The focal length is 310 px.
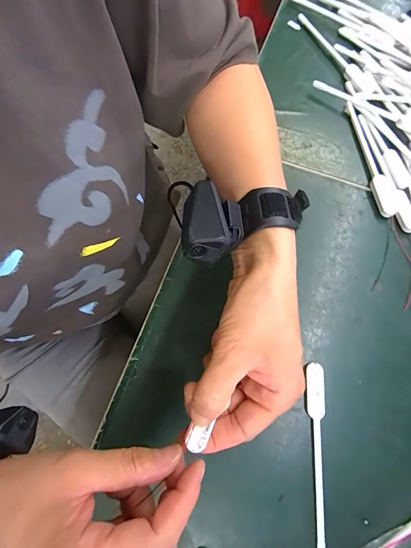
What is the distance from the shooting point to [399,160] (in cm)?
32.7

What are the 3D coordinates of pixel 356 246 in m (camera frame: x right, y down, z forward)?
(0.153, -0.028, 0.318)

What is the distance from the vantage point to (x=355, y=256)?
0.315 metres

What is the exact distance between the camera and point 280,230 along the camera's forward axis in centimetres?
21.9

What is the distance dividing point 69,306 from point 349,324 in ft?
0.943

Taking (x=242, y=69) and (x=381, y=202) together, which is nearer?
(x=242, y=69)

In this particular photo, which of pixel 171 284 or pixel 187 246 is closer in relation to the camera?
pixel 187 246

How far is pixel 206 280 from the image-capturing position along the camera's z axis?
30.2 cm

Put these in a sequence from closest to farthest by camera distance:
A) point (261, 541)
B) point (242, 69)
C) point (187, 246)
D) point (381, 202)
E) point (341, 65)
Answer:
point (187, 246) → point (261, 541) → point (242, 69) → point (381, 202) → point (341, 65)

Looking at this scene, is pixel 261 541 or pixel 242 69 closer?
pixel 261 541

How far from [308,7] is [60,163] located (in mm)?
391

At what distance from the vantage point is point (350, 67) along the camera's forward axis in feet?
1.182

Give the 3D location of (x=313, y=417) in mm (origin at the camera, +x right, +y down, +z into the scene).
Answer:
(93, 123, 271)

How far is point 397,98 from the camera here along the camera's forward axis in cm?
34.8

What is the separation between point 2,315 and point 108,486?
168mm

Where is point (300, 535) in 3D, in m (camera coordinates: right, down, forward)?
(0.075, 0.206, 0.251)

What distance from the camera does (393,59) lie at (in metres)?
0.358

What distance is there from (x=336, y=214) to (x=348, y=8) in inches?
10.81

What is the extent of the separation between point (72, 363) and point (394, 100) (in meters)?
0.514

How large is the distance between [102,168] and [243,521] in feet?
0.992

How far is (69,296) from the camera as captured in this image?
32.6 cm

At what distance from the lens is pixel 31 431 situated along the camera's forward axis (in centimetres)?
24.3

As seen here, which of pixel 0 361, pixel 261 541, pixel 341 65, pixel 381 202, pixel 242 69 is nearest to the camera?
pixel 261 541
